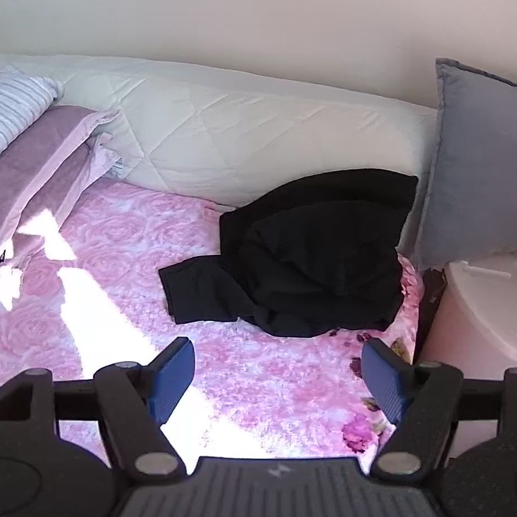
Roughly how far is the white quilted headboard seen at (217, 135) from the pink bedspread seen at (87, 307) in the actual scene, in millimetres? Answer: 439 millimetres
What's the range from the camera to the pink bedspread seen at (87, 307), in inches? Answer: 27.0 inches
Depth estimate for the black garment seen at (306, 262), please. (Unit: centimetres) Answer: 66.3 centimetres
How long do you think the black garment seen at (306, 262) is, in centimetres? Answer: 43.6 centimetres
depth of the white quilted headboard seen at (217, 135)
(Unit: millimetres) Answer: 853 millimetres
